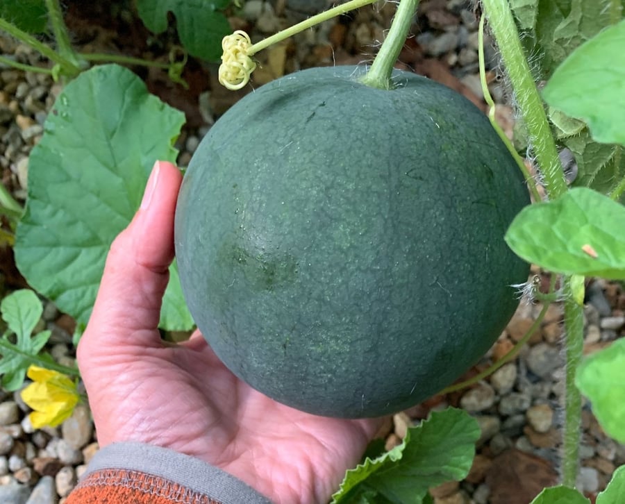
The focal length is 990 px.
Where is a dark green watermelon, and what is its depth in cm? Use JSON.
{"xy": [350, 239], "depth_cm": 33.5}
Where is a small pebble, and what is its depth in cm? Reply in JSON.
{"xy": [78, 427], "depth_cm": 57.9}
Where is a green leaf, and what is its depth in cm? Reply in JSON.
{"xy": [94, 186], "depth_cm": 51.2}
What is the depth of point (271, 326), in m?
0.35
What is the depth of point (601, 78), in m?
0.28
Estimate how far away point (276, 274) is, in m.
0.34
